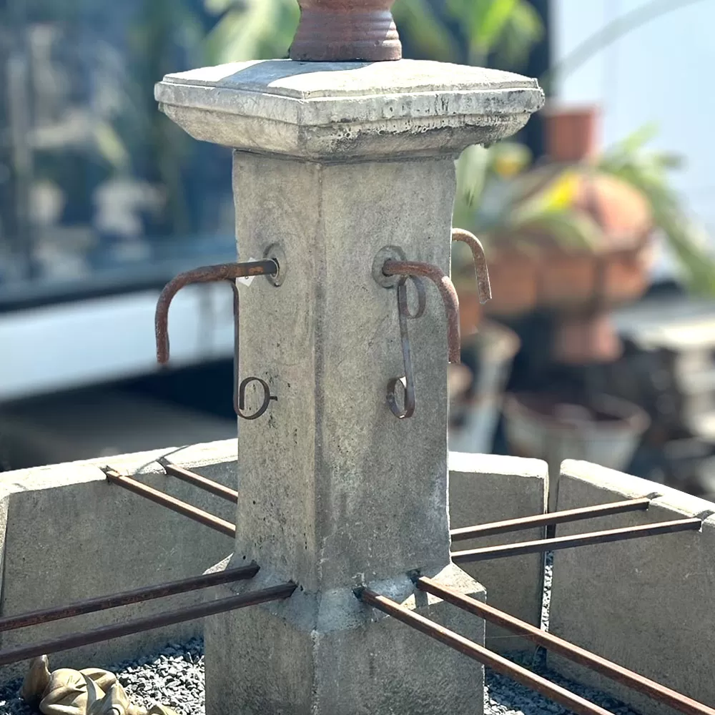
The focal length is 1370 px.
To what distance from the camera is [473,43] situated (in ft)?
32.0

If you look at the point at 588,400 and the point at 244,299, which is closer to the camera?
the point at 244,299

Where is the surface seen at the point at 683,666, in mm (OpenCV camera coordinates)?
(907, 861, 3824)

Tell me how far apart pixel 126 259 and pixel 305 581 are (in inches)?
266

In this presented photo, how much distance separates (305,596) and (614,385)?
7739 mm

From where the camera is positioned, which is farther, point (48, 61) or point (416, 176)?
point (48, 61)

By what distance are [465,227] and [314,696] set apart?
6.26 m

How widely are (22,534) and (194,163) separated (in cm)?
638

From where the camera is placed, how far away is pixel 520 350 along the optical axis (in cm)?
1145

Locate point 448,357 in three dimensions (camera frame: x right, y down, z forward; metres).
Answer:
(0.21, 0.00, 3.21)

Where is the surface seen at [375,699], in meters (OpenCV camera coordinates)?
(0.04, 0.83, 3.34)

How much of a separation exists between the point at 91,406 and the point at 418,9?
3.78 metres

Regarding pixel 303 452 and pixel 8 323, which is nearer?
pixel 303 452

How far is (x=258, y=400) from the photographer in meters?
3.39

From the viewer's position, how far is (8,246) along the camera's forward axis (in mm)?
9227

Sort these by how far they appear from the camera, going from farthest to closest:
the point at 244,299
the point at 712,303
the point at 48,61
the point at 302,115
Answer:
the point at 712,303
the point at 48,61
the point at 244,299
the point at 302,115

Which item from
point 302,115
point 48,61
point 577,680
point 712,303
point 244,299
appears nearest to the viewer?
point 302,115

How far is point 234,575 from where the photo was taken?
11.2 ft

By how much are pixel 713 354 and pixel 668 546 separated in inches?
275

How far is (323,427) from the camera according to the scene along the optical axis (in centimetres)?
321

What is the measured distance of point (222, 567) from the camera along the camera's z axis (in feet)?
11.7

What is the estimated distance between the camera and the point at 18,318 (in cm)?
930

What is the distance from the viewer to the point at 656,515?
393 cm
